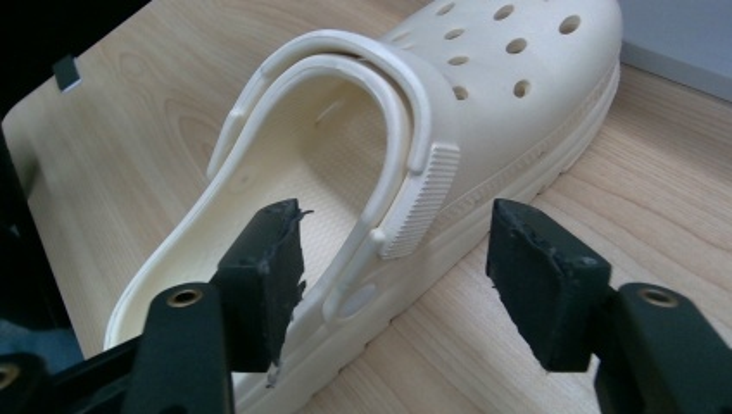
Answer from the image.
Please tell me the depth of the spot at (706, 144) as seen from the camera. Answer in inches. Answer in a sentence. Answer: It's about 7 inches away.
Please tell me the depth of the spot at (472, 140) as seen from the camera. Answer in inches. Answer in a sentence. Answer: It's about 5 inches away.
Please tell me the depth of the spot at (660, 238) as seen from the camera. Answer in inches. Answer in a sentence. Answer: It's about 6 inches away.
Please tell me the depth of the spot at (560, 288) as seen from the camera. Answer in inches. Answer in a sentence. Answer: It's about 3 inches away.
Please tell me the depth of the spot at (651, 47) as seen from the camera. Answer in inches. Answer in a sentence. Answer: It's about 7 inches away.
